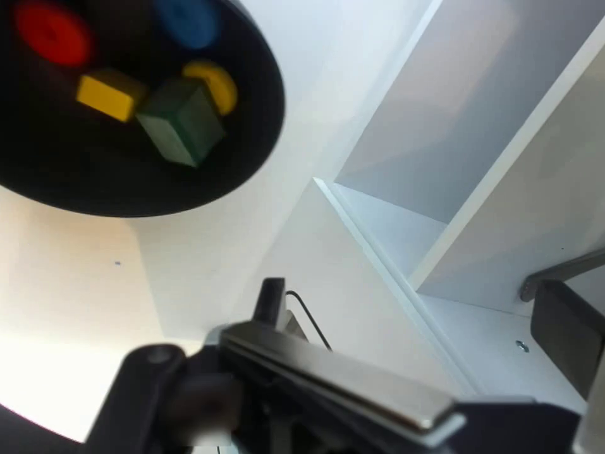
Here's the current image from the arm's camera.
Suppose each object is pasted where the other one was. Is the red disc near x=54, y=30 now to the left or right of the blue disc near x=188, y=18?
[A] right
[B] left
[A]

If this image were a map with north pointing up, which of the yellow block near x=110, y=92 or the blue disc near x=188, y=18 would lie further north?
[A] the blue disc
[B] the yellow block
[A]

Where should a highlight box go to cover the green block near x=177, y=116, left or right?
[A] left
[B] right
[A]

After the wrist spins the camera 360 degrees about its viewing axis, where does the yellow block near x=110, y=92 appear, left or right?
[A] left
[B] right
[A]

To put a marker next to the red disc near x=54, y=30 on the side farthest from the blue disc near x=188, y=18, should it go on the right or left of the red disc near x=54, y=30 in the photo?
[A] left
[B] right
[A]

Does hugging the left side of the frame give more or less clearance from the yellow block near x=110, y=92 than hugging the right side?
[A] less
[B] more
[A]

